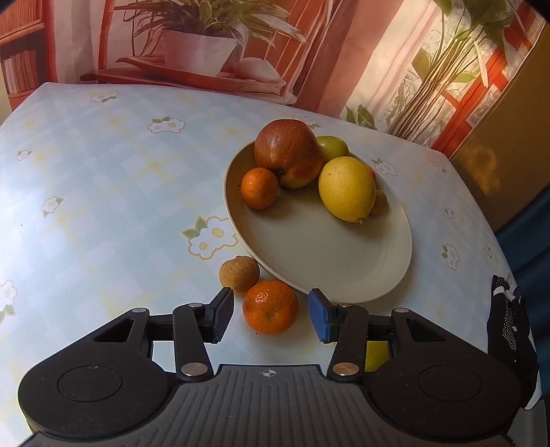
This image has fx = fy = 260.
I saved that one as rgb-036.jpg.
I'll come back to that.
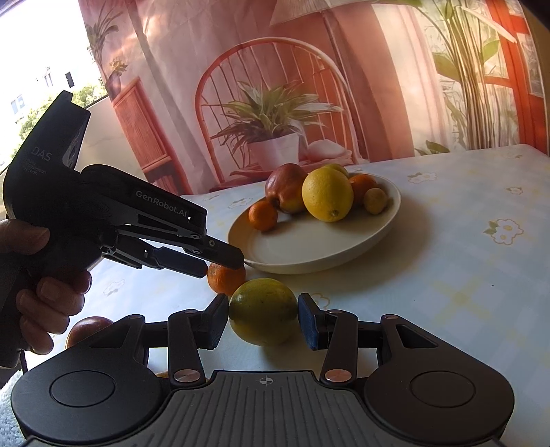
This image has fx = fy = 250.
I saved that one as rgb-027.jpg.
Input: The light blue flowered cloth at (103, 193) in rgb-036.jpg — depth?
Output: Along the camera's viewing axis, the light blue flowered cloth at (103, 193) in rgb-036.jpg is 200 mm out.
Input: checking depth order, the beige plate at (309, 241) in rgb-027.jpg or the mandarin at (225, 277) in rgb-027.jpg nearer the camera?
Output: Of the two, the beige plate at (309, 241) in rgb-027.jpg and the mandarin at (225, 277) in rgb-027.jpg, the one nearest the camera is the mandarin.
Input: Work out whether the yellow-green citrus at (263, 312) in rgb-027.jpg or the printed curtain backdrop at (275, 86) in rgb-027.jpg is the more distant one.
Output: Between the printed curtain backdrop at (275, 86) in rgb-027.jpg and the yellow-green citrus at (263, 312) in rgb-027.jpg, the one that lies farther from the camera is the printed curtain backdrop.
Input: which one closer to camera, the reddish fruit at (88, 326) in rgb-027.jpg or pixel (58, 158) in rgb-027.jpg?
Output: Looking at the reddish fruit at (88, 326) in rgb-027.jpg and pixel (58, 158) in rgb-027.jpg, the camera sits closer to pixel (58, 158) in rgb-027.jpg.
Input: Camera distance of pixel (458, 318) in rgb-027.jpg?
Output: Pixel (458, 318) in rgb-027.jpg appears at a camera distance of 125 mm.
